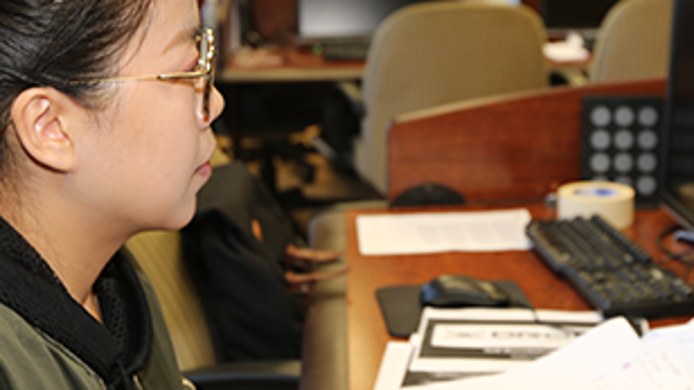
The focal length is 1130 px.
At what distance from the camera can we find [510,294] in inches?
61.4

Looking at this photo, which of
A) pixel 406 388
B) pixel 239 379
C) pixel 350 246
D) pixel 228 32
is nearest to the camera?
pixel 406 388

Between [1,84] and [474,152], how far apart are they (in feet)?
4.38

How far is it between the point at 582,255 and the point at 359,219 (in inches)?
20.5

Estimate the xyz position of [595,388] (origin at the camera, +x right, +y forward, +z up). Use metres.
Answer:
(0.27, 1.19, -0.21)

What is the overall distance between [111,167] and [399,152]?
1218 millimetres

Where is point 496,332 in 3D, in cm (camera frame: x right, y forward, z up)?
(19, 141, -17)

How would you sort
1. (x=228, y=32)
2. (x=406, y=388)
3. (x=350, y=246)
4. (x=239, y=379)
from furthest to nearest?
(x=228, y=32) > (x=350, y=246) > (x=239, y=379) > (x=406, y=388)

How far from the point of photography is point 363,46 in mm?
4324

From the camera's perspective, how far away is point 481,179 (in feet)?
7.01

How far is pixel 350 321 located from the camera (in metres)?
1.53

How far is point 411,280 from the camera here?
170 centimetres

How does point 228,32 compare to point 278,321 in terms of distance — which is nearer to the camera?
point 278,321

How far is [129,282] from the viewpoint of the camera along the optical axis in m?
1.13

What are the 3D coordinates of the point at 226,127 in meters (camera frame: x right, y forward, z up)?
(-0.48, 4.64, 0.28)

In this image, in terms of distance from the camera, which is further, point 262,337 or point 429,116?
point 429,116

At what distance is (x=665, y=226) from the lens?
75.7 inches

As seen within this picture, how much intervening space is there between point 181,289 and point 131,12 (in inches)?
34.5

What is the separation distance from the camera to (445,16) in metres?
3.31

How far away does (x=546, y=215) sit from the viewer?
2035 mm

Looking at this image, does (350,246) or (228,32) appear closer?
(350,246)

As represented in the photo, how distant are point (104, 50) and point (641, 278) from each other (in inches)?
35.1

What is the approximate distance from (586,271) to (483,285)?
0.17m
